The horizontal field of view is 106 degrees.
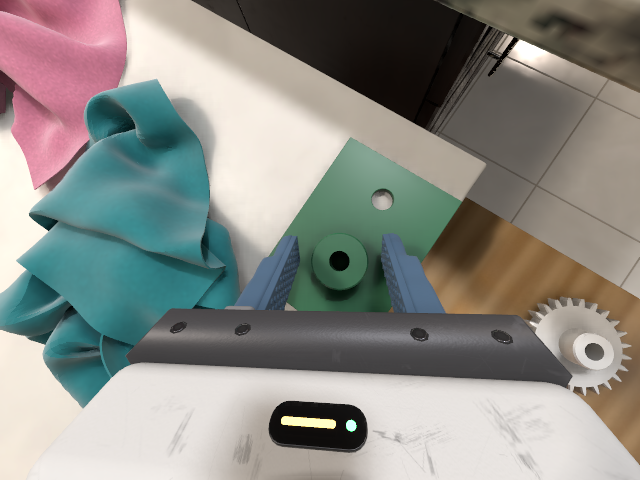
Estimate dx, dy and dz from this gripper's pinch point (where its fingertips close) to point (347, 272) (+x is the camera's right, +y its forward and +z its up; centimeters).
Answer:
(0.5, -0.5, -1.6)

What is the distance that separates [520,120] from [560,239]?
0.49 m

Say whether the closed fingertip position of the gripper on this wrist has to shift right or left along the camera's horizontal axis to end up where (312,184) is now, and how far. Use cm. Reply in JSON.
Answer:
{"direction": "left", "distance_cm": 1.9}

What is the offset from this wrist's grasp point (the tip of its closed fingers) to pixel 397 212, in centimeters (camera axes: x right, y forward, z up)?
(4.3, 1.1, 2.5)

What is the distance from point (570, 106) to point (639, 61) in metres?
1.29

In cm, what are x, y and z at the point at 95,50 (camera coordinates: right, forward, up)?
(-19.8, 21.3, 16.7)

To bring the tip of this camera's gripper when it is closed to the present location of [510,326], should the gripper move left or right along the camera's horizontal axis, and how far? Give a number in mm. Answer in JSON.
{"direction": "right", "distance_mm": 39}

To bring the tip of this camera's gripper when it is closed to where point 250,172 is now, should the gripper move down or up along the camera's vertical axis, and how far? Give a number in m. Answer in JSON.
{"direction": "up", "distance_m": 0.060}

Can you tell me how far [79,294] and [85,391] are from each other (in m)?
0.07

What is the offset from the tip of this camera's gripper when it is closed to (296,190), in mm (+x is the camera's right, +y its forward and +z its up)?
(-32, 28, 44)

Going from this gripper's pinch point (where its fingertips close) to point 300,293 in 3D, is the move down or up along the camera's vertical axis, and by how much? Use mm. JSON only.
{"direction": "down", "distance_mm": 34}

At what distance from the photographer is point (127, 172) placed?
178 millimetres

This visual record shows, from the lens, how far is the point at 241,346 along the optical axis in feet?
0.22

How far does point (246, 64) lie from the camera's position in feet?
0.69

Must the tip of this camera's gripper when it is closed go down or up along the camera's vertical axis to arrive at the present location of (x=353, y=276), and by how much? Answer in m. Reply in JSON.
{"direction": "down", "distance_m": 0.019}

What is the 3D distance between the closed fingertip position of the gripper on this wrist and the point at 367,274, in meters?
0.03

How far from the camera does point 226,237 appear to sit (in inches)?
7.11

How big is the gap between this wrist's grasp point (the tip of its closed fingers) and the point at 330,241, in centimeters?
0.8

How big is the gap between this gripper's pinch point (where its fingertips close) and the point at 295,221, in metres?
0.04

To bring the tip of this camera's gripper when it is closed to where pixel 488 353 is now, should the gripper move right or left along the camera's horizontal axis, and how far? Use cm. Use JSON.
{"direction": "right", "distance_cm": 2.8}
